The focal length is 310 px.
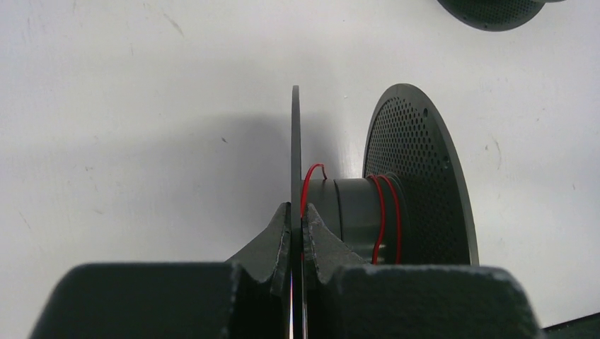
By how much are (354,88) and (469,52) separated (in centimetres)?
15.9

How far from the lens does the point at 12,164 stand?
263 millimetres

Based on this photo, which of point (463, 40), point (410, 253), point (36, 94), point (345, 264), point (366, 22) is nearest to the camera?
point (345, 264)

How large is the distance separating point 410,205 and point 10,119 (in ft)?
1.10

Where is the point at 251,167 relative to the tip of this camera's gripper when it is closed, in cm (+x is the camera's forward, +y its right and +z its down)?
(15.8, -4.8, -2.5)

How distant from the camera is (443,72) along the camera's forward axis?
353mm

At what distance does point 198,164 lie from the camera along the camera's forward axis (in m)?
0.29

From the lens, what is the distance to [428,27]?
349mm

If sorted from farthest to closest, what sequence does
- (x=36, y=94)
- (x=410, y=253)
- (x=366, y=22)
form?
(x=366, y=22) > (x=36, y=94) > (x=410, y=253)

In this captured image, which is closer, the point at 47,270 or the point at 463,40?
the point at 47,270

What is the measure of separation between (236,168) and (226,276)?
279mm

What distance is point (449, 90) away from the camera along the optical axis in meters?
0.35

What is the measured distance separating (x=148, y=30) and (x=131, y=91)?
0.06 meters

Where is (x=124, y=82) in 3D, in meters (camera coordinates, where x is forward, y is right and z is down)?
(0.279, -0.163, -0.086)

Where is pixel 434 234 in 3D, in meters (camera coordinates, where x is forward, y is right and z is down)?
(0.139, 0.063, 0.028)

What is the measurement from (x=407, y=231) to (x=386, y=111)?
79mm

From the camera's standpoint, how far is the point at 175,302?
28mm

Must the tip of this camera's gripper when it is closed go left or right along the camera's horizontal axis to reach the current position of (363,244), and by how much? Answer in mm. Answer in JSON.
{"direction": "right", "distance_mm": 38}

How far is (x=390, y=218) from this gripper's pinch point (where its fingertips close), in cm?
5.8

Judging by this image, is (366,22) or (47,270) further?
(366,22)

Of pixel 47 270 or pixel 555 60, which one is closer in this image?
pixel 47 270

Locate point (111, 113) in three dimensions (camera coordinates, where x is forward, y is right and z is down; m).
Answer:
(0.277, -0.174, -0.057)

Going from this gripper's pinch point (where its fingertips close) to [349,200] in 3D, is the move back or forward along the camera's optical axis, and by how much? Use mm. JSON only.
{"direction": "forward", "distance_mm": 26}

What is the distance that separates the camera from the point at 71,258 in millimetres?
280

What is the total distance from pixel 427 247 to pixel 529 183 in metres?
0.33

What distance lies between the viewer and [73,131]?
0.888ft

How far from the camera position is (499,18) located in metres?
0.36
